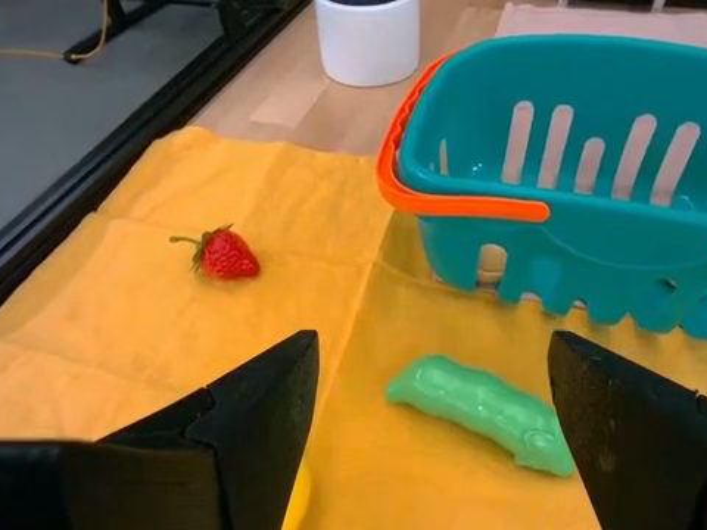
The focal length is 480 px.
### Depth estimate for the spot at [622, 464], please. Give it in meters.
0.074 meters.

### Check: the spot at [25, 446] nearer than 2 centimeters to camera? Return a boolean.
False

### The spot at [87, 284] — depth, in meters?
0.310 meters.

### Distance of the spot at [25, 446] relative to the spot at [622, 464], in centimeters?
8.0 centimeters.

